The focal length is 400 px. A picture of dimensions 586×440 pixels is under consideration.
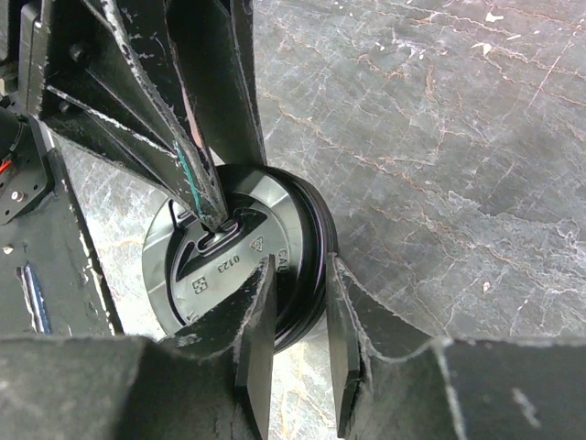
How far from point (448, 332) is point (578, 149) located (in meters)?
0.127

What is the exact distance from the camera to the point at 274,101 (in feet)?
1.044

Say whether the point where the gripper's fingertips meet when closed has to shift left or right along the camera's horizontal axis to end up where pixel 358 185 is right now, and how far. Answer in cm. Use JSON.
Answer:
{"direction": "right", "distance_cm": 4.1}

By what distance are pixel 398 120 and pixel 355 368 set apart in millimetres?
223

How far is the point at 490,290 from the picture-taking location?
21.3cm

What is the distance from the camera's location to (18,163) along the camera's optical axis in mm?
421

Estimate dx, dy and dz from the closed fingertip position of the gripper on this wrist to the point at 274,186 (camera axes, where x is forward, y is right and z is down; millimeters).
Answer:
(13, -11, -31)

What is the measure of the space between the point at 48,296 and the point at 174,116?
296 millimetres

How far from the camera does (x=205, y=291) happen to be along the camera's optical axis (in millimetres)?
168

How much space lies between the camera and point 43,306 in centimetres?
34.9

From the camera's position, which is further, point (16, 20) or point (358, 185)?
point (358, 185)

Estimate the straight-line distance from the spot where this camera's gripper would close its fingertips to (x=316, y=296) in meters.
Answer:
0.013

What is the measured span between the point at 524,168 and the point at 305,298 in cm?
16.2

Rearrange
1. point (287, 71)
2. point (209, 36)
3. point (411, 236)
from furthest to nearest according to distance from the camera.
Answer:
point (287, 71), point (411, 236), point (209, 36)

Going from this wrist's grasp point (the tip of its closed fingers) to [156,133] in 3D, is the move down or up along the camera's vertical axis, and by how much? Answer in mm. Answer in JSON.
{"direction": "up", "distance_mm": 50}

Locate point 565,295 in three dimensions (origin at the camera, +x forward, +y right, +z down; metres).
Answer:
(0.198, 0.141, 0.039)

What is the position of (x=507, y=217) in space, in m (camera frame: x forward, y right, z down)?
(0.221, 0.123, -0.001)

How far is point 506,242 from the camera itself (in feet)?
0.711

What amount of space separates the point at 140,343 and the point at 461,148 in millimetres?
245

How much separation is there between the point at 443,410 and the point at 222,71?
0.152 meters

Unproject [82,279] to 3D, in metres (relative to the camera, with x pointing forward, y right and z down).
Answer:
(0.342, -0.179, 0.050)

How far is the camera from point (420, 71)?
0.896 feet

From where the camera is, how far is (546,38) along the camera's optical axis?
24.4 cm

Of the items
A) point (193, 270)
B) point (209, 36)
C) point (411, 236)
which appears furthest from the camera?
point (411, 236)

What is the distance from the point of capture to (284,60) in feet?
1.073

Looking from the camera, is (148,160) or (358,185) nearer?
(148,160)

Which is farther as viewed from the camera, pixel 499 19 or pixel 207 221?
pixel 499 19
